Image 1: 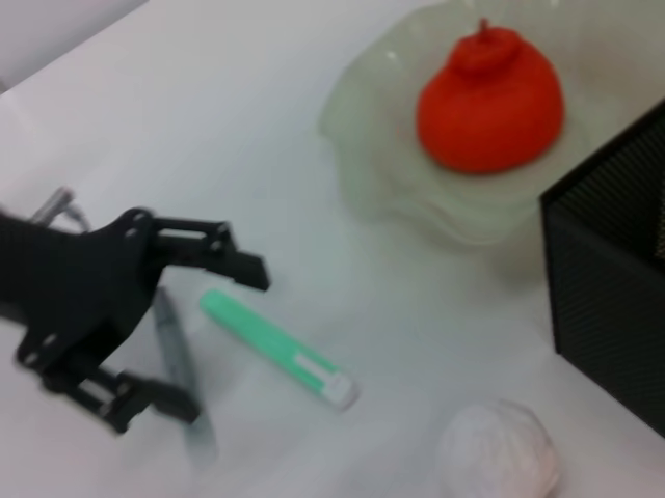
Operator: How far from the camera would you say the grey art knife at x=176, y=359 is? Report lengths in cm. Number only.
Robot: 36.6
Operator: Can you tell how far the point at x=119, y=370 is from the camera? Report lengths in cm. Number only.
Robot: 38.7
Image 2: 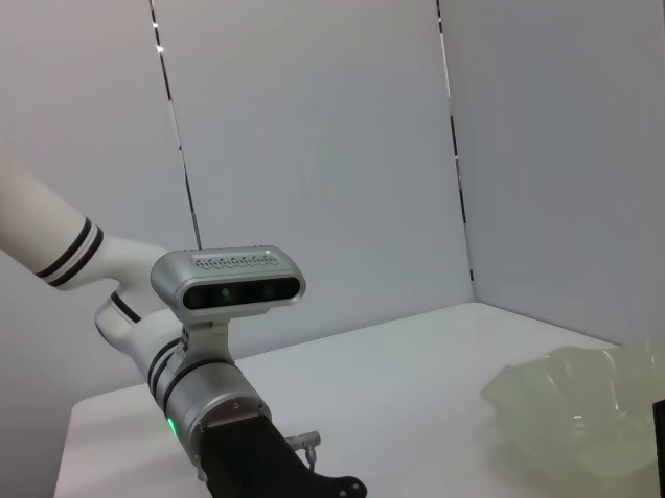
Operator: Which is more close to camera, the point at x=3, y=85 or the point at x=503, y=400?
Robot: point at x=503, y=400
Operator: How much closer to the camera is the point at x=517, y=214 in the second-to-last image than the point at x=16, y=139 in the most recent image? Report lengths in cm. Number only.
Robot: 42.9
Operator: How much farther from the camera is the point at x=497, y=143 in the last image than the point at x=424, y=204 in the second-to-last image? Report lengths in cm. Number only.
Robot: 46.7
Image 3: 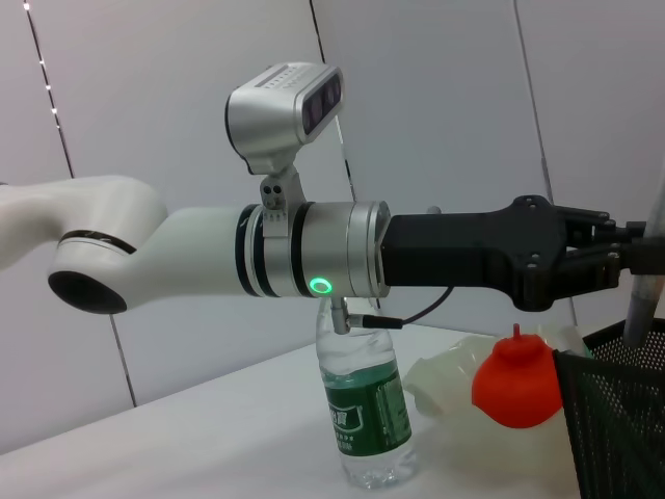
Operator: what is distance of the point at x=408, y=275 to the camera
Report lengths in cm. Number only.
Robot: 37.5
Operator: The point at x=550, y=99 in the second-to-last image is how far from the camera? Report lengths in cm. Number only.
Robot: 74.2
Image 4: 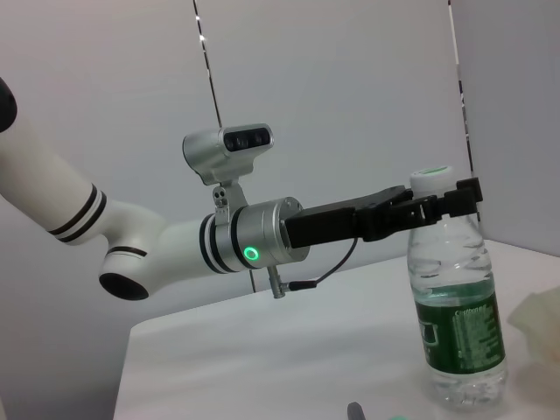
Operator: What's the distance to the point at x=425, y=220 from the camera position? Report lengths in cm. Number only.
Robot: 39.6
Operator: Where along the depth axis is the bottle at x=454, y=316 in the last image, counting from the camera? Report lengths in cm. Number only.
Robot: 39.3
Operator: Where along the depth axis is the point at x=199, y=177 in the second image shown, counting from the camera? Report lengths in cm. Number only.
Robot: 86.3
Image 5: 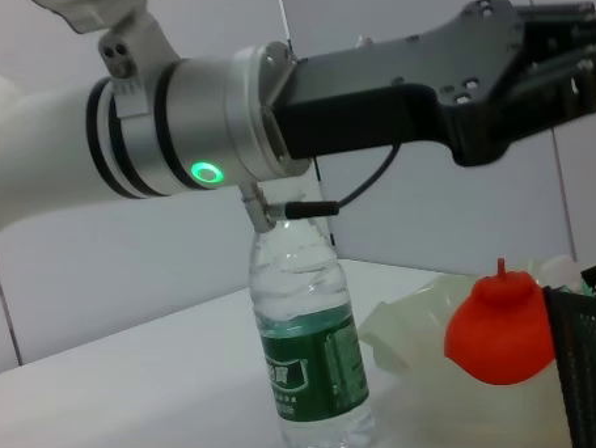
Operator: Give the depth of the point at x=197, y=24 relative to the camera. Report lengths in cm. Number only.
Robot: 93.8
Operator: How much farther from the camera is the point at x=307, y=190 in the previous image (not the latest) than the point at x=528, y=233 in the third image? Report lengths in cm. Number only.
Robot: 50.6
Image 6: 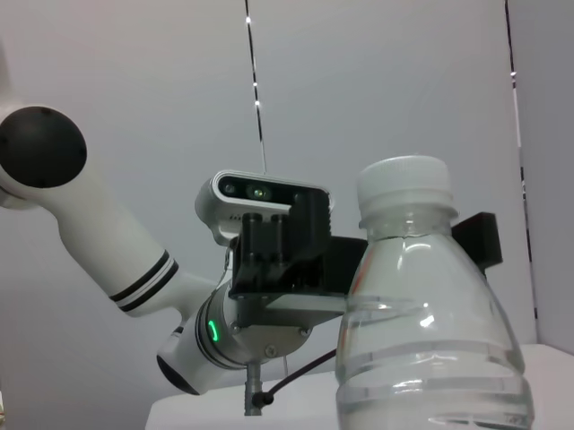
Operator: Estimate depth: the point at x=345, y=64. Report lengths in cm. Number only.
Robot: 81.8
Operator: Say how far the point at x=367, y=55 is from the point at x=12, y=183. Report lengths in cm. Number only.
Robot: 57.1
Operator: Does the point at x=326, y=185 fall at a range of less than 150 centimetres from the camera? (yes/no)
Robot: yes
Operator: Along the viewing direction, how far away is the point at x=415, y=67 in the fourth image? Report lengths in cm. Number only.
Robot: 86.3
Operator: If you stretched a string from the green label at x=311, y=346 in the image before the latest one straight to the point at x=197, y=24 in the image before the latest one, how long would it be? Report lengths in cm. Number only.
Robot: 57.0
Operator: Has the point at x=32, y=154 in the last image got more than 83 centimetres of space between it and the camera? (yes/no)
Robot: no
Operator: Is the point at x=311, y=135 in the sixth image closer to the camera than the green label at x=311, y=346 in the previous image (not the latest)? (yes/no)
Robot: no
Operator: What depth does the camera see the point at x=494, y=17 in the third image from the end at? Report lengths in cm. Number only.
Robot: 76.2
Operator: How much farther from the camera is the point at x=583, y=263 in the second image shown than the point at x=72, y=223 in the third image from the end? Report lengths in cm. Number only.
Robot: 25.0
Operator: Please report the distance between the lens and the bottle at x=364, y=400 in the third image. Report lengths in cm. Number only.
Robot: 47.5
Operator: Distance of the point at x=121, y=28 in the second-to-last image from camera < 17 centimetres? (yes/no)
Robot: no
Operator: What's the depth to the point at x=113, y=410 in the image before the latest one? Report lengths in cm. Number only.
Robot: 67.0
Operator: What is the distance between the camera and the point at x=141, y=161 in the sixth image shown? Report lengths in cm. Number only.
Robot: 79.2
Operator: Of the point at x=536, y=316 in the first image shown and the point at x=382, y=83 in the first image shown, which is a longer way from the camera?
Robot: point at x=382, y=83 in the first image shown
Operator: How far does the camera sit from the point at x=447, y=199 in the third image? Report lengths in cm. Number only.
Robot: 82.6
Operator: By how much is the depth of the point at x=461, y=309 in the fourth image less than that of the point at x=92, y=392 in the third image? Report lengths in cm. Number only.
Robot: 45.9
